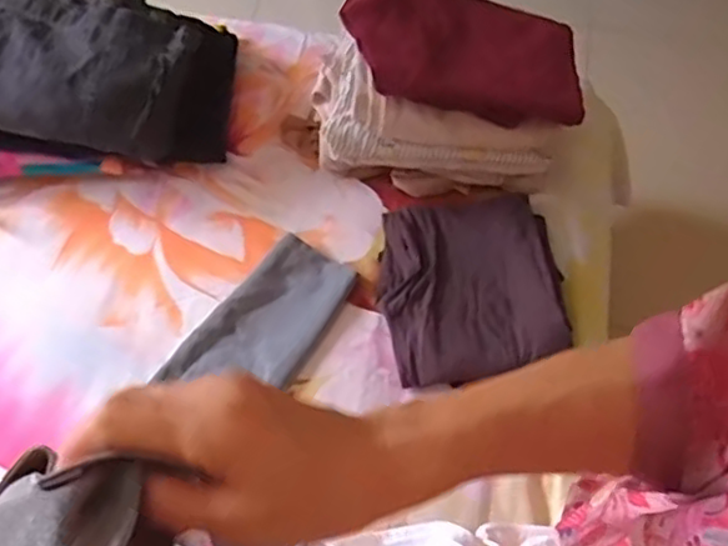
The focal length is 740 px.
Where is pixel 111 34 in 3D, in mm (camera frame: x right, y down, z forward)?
(-278, -267, 890)

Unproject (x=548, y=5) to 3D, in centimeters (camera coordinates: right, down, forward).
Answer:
(50.4, -72.7, 198.4)

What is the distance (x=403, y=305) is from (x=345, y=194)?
0.19 m

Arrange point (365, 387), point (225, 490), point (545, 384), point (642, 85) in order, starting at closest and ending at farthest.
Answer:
point (225, 490)
point (545, 384)
point (365, 387)
point (642, 85)

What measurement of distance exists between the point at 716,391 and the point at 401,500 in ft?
0.53

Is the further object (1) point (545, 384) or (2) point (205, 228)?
(2) point (205, 228)

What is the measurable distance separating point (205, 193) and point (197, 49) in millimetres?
169

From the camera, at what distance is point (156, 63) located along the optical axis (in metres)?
0.89

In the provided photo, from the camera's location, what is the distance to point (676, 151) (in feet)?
6.78

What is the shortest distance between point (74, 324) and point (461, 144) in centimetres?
47.7

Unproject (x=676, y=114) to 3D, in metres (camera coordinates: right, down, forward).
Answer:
(0.881, -0.450, 2.010)

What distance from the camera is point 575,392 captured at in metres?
0.34

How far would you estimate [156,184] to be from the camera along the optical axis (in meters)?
0.95

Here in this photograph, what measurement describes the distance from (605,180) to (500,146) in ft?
0.68

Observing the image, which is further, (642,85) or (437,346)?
(642,85)

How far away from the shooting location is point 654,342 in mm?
348

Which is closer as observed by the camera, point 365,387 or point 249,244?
point 365,387

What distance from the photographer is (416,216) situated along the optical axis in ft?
2.93

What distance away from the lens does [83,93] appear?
34.36 inches

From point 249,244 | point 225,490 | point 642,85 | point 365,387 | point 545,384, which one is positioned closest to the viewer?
point 225,490

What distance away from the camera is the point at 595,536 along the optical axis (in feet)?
1.62

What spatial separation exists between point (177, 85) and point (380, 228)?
281 mm

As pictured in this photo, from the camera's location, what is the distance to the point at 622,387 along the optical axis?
0.35m
